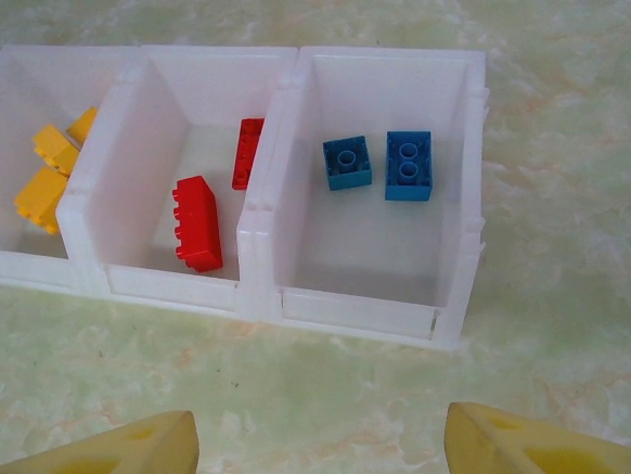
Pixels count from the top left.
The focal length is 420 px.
I need the approach-axis distance from the fingertips to the red lego seen at (249, 130). Give it in cm.
Answer: 27.8 centimetres.
What vertical correction in the tool frame aligns the tool tip with the yellow brick seen at (54, 149), in cm?
Answer: Go 1.5 centimetres up.
Camera distance of the yellow brick seen at (54, 149), in cm?
Answer: Approximately 32.2 centimetres.
How far forward along the approach axis does the blue brick seen at (409, 149) sit relative to the gripper's fingertips, in cm?
Answer: 24.8 centimetres in the pointing direction.
